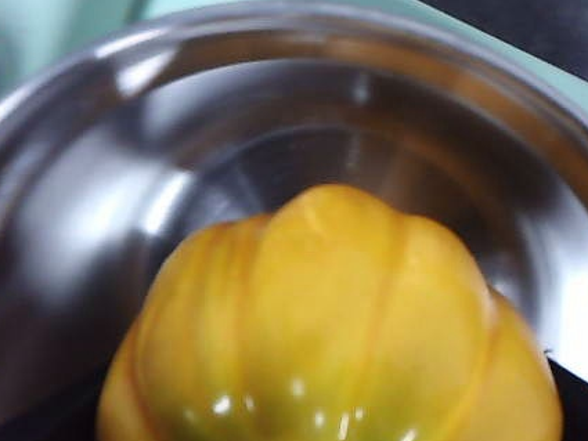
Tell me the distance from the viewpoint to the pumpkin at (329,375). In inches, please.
3.0 inches
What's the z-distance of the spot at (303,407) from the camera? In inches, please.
3.0 inches
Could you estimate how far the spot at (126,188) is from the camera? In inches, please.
5.6 inches
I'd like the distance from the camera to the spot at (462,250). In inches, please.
3.8 inches
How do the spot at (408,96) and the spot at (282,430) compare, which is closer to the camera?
The spot at (282,430)
